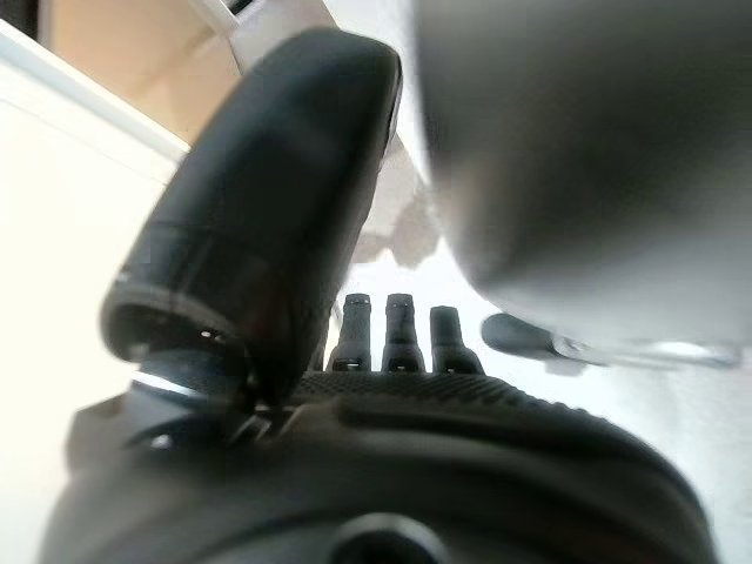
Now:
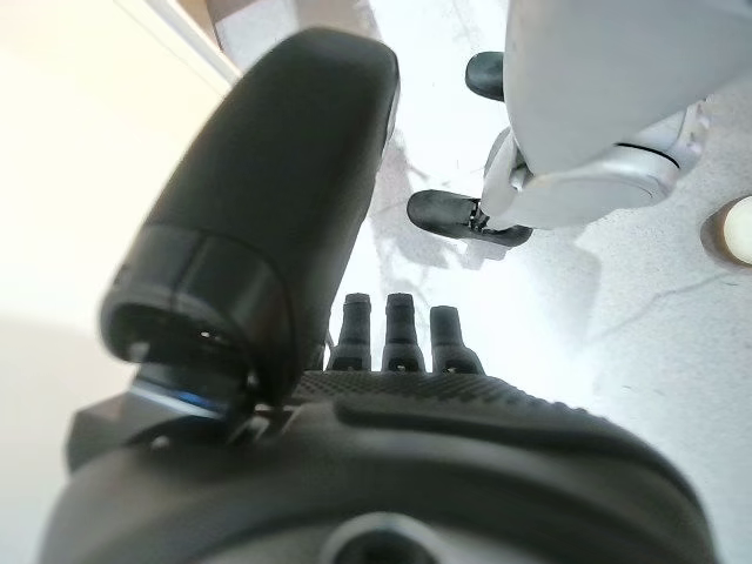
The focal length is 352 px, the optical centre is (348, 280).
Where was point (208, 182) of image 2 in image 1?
on the gripper
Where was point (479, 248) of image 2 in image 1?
[539, 363]
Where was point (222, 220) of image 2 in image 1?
on the gripper
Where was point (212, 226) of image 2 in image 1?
on the gripper
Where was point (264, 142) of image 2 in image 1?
on the gripper
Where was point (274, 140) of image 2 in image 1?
on the gripper
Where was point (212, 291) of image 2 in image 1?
on the gripper
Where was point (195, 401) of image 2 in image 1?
moved
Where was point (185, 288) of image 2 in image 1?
on the gripper
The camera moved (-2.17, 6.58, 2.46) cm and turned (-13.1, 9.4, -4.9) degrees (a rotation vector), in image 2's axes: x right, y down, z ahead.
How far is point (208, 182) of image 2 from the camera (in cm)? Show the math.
Match in image 1: it moves with the camera, so can't triangulate
Depth by eye ≈ 5.5 cm
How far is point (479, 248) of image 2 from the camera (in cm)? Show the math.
Match in image 1: (539, 363)
Lens distortion: small
Corrected for the turn = (539, 363) rotated by (13.1, -9.4, 4.9) degrees = (462, 290)
Disparity in y = 290 − 248 = 42 px
Pixels from centre = 290 − 280 = 10 px
Depth = (focal length × move down − pixels from centre × move ahead) ÷ disparity = (352 × 6.58 − 10 × 2.46) ÷ 42 = (2316.16 − 24.6) ÷ 42 = 2291.56 ÷ 42 = 54.6 cm
